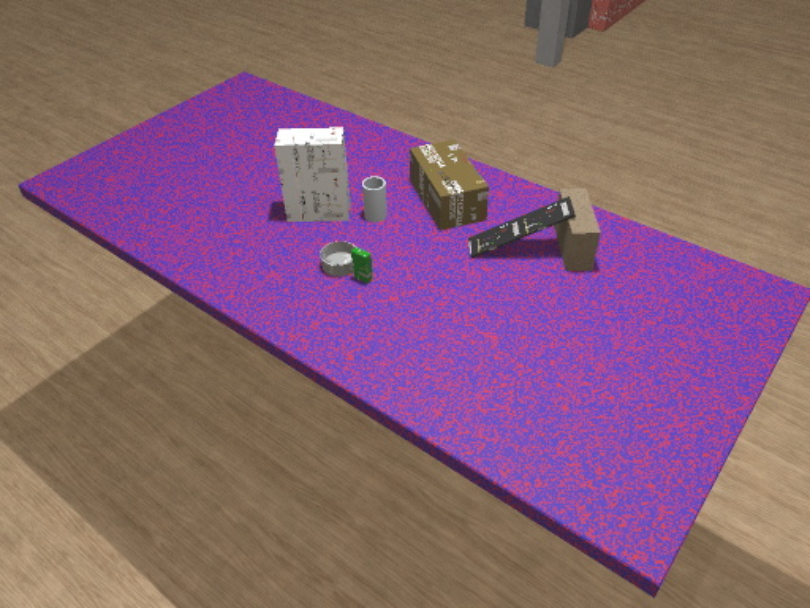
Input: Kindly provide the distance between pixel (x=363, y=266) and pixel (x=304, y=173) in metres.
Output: 0.194
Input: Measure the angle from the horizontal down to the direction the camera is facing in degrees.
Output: 44
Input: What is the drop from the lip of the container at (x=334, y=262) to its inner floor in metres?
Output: 0.021
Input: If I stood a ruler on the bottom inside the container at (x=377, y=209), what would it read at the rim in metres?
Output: 0.060
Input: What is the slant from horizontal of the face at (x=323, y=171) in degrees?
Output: 90
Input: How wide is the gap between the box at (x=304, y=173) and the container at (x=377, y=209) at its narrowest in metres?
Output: 0.026
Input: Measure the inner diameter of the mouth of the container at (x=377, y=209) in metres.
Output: 0.033
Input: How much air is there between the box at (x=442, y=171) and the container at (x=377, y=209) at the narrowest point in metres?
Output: 0.068
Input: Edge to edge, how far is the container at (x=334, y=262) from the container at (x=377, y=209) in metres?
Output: 0.089
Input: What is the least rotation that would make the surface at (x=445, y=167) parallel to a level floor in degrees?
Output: 0
